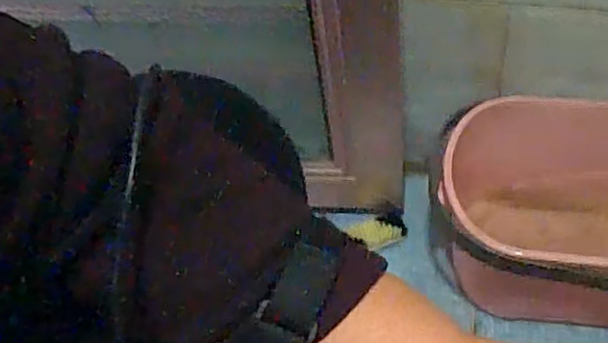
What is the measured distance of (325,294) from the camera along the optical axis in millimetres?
282

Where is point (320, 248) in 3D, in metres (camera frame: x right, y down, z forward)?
(0.008, 0.034, 0.289)

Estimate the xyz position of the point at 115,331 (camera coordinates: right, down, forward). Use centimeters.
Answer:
(-7.9, 6.9, 29.6)

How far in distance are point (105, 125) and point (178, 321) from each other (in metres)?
0.089

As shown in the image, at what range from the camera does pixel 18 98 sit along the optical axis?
280 mm

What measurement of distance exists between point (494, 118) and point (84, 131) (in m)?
0.610

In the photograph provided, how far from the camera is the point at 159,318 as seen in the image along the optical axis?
29.2cm

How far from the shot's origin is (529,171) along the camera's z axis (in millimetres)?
832

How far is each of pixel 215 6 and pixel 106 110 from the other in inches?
17.33

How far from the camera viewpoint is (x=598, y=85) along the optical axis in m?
0.736

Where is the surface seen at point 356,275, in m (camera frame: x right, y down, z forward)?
(0.024, 0.046, 0.287)

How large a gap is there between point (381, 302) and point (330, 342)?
29 mm

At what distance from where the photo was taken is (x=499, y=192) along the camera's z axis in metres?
0.861

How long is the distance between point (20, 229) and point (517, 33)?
0.592 metres

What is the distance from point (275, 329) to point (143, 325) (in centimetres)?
5.7

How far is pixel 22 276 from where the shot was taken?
0.968 feet

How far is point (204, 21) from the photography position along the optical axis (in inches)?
28.24

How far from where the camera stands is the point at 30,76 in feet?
0.916
